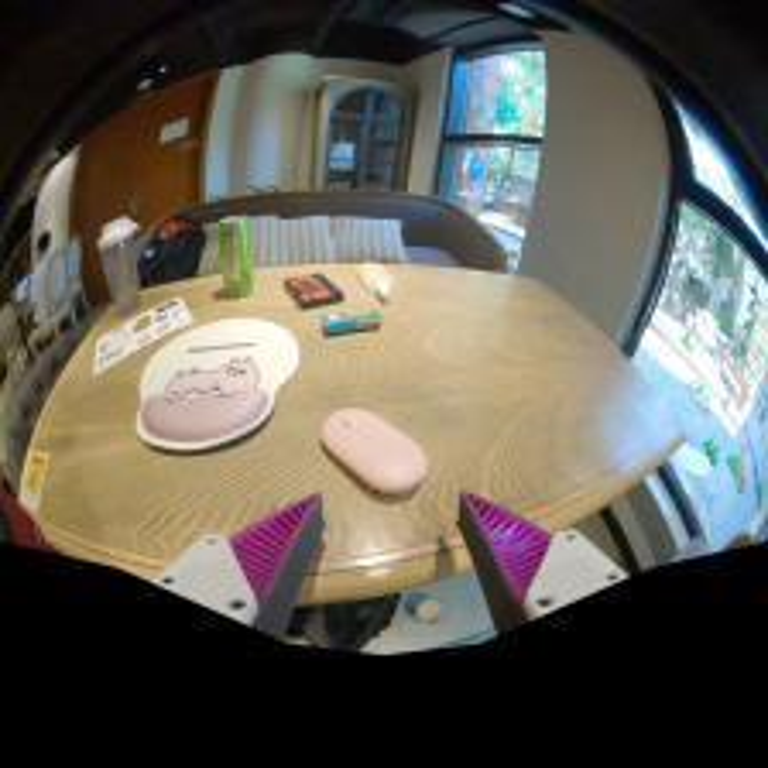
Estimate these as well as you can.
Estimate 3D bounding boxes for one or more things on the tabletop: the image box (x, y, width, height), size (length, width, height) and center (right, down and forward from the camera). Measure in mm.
- pink computer mouse: [322, 408, 103, 86], [99, 53, 22], [-10, 59, 258] mm

